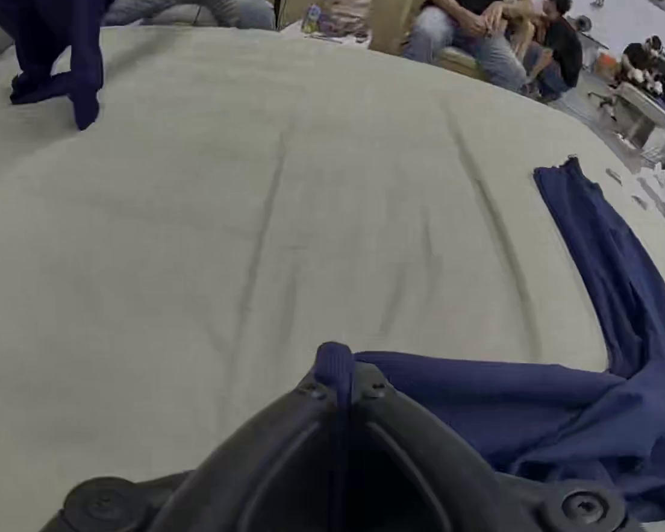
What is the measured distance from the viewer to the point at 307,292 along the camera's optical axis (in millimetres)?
301

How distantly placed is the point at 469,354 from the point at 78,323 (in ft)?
1.109

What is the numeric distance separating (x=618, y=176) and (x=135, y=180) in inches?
39.56

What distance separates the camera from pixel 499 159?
0.524 meters

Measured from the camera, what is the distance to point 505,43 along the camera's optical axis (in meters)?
1.046

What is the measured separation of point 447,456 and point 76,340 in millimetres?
284

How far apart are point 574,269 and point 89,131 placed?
2.338 feet

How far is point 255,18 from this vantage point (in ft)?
2.806

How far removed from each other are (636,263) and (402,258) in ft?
1.331

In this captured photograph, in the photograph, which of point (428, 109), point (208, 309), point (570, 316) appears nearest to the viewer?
point (208, 309)

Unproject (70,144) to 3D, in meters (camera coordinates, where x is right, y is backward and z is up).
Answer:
(-0.375, -0.372, 0.157)

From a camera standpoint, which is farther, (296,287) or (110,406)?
(296,287)

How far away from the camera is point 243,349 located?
258 millimetres

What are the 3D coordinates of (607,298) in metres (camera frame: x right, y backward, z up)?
(0.350, -0.347, -0.054)

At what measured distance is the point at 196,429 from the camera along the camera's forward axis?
0.213m

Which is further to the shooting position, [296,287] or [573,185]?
[573,185]

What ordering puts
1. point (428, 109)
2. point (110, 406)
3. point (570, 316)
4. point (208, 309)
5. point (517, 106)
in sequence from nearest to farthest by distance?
point (110, 406), point (208, 309), point (570, 316), point (428, 109), point (517, 106)

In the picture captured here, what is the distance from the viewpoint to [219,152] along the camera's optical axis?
407 millimetres

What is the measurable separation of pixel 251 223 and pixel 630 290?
19.24 inches

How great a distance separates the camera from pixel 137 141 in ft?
1.303

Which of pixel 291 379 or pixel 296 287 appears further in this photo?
pixel 296 287

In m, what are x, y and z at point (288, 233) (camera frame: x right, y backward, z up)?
(-0.044, -0.340, 0.032)

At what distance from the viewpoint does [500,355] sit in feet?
0.941
